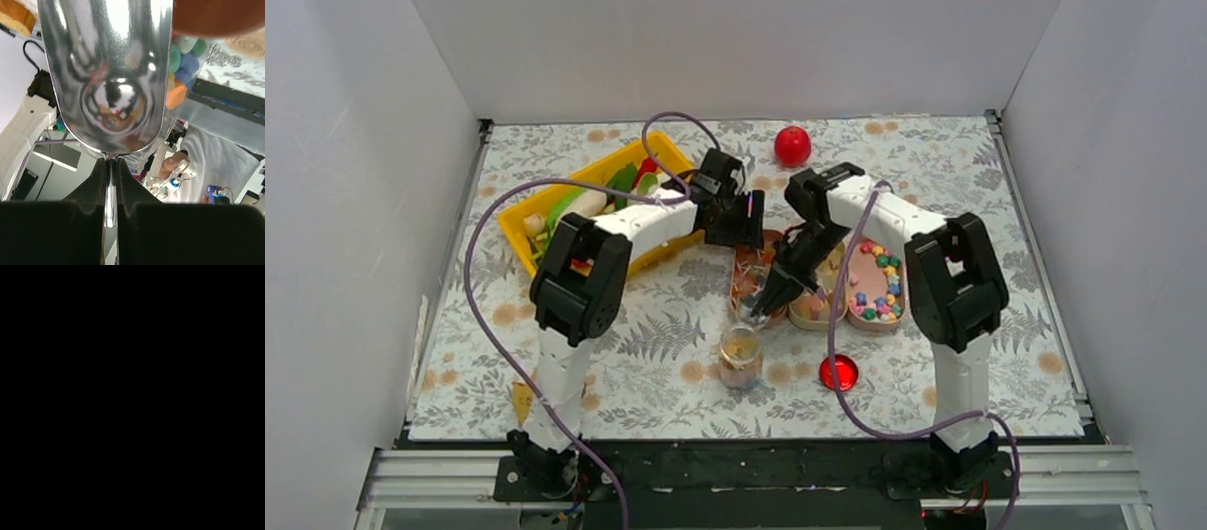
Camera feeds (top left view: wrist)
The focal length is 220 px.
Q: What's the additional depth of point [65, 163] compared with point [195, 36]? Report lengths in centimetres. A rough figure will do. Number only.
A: 95
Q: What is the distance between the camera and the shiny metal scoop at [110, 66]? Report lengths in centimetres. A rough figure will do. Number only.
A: 10
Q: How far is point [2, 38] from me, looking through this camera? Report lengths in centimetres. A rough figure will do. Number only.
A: 61
